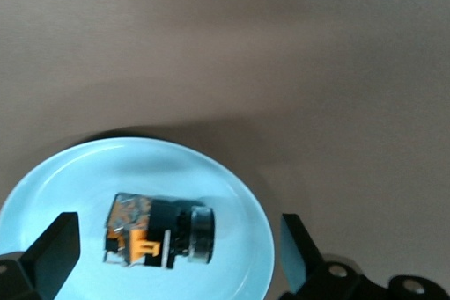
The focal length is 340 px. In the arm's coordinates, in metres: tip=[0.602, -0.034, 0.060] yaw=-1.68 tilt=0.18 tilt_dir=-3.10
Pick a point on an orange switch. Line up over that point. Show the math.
Orange switch: pixel (160, 232)
Going straight down, the gripper lands at: (182, 175)
Gap right in the image ≈ -0.013 m
Gap up in the image ≈ -0.023 m
Image right, in the arm's axes = (cos(yaw), sin(yaw)) = (cos(-1.68), sin(-1.68)) = (-0.109, -0.994)
Image up, in the arm's axes = (-sin(yaw), cos(yaw)) = (0.994, -0.109)
Move = gap right × image right + gap up × image up = -0.013 × (-0.109, -0.994) + (-0.023) × (0.994, -0.109) = (-0.021, 0.015) m
Goal = tip + move = (0.602, -0.034) + (-0.021, 0.015) = (0.581, -0.019) m
Length of the move = √((-0.021)² + 0.015²) = 0.026 m
Already lined up (within 0.02 m)? 0.026 ≥ 0.02, so no
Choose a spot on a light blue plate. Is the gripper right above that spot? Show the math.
Light blue plate: pixel (49, 200)
Going straight down, the gripper lands at: (182, 175)
Gap right in the image ≈ -0.089 m
Gap up in the image ≈ -0.017 m
Image right, in the arm's axes = (cos(yaw), sin(yaw)) = (cos(-1.68), sin(-1.68)) = (-0.109, -0.994)
Image up, in the arm's axes = (-sin(yaw), cos(yaw)) = (0.994, -0.109)
Move = gap right × image right + gap up × image up = -0.089 × (-0.109, -0.994) + (-0.017) × (0.994, -0.109) = (-0.007, 0.090) m
Goal = tip + move = (0.602, -0.034) + (-0.007, 0.090) = (0.595, 0.056) m
Length of the move = √((-0.007)² + 0.090²) = 0.090 m
Lined up (within 0.02 m)? 0.090 ≥ 0.02, so no
